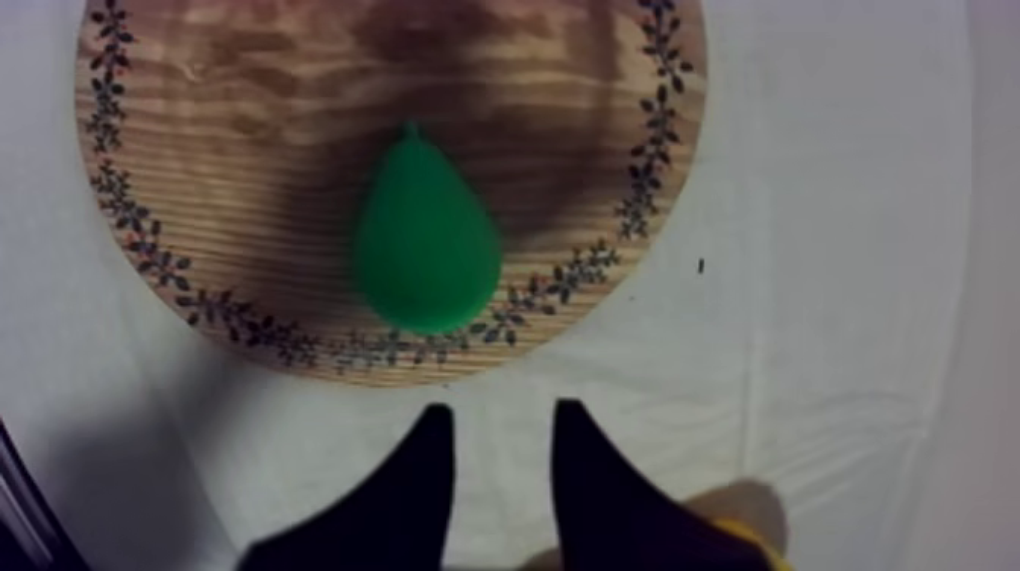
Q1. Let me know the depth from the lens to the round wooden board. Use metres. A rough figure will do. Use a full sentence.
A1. From where the picture was taken, the round wooden board is about 0.24 m away.

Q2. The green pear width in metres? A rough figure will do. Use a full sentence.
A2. The real-world width of the green pear is close to 0.07 m.

